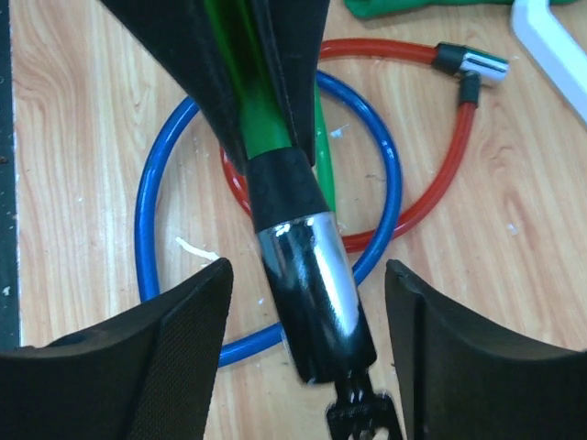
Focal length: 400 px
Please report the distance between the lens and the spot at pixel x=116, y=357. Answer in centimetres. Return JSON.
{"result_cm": 7.0}

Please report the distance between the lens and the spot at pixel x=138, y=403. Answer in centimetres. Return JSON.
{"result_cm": 7.7}

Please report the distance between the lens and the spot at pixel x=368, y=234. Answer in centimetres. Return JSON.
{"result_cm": 28.2}

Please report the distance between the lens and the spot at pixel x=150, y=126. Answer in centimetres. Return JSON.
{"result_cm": 29.3}

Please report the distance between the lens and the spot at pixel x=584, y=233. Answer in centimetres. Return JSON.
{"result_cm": 30.8}

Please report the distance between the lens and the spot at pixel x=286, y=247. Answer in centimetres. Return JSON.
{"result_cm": 9.4}

